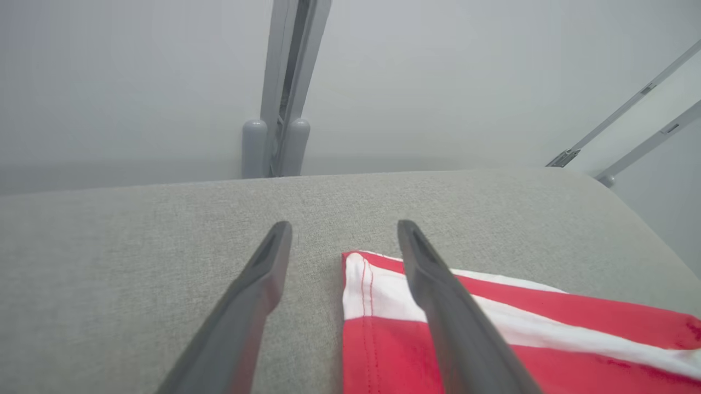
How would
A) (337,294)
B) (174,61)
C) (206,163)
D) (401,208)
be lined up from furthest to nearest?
1. (206,163)
2. (174,61)
3. (401,208)
4. (337,294)

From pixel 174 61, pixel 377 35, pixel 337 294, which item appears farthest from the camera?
pixel 377 35

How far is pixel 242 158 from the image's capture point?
470mm

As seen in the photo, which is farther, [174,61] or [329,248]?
[174,61]

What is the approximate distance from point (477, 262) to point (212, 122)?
411 millimetres

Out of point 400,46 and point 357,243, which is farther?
point 400,46

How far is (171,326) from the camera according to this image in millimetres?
127

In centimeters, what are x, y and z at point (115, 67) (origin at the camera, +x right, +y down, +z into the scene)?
(-27.7, -16.8, 30.6)

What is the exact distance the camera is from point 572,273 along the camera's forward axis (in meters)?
0.260

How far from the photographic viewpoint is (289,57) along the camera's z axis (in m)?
0.361

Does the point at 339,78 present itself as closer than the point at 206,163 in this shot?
Yes

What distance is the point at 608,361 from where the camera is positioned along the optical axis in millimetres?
173

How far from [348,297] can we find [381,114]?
421 millimetres

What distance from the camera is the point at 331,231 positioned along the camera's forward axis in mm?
200

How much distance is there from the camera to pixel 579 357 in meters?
0.173

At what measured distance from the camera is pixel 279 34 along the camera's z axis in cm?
33.8

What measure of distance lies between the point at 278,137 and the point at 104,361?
38.3 cm

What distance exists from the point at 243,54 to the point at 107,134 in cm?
22.5

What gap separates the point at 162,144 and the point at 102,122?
0.252ft

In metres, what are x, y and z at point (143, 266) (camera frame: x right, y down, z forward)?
(-0.111, 0.031, 0.142)

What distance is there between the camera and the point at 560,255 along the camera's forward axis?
0.276 metres

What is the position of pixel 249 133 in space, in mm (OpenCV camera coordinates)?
(-162, -122, 432)

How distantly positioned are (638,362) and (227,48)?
0.499 metres
